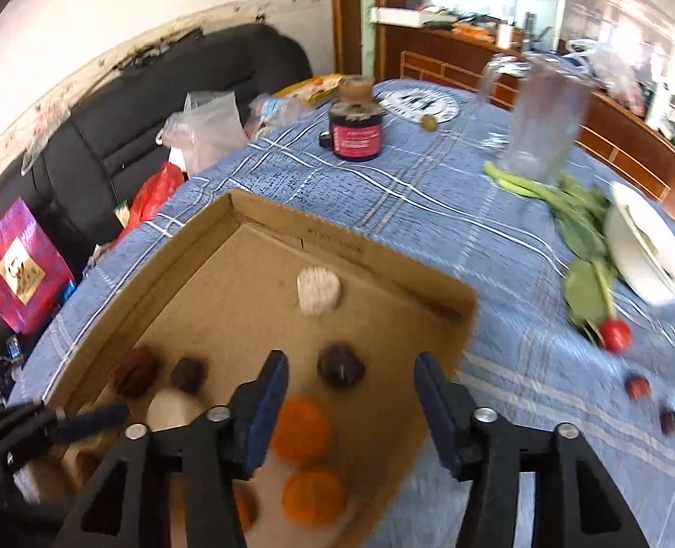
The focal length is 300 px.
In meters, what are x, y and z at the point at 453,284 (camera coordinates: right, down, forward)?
(0.066, 0.006, 0.157)

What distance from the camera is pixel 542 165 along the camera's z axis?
0.240m

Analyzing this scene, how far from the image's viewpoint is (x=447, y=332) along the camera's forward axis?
17.7 centimetres

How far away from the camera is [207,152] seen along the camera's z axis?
575mm

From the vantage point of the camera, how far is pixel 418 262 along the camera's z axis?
16.4 centimetres

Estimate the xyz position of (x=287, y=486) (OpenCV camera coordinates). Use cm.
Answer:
(-2.6, 10.3, 11.4)

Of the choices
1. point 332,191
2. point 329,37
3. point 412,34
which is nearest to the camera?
point 332,191

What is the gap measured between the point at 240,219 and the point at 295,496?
21.2 centimetres

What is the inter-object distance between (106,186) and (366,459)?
1.000 meters

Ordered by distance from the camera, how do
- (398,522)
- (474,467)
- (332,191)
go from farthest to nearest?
(332,191) > (398,522) > (474,467)

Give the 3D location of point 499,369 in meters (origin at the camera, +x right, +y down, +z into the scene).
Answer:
(0.105, 0.062, 0.162)

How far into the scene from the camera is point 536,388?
0.491 ft

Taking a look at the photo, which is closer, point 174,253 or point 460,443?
point 460,443

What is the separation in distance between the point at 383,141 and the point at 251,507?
366 millimetres

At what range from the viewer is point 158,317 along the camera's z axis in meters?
0.197

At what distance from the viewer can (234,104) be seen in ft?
2.087

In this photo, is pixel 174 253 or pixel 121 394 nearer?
pixel 121 394

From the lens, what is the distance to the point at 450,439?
0.068 m

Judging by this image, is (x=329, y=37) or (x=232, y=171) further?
(x=329, y=37)

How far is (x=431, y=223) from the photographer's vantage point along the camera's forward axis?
235mm

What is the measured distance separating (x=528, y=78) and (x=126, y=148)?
39.77 inches

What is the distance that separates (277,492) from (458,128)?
0.431 meters

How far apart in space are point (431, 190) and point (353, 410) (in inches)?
8.13
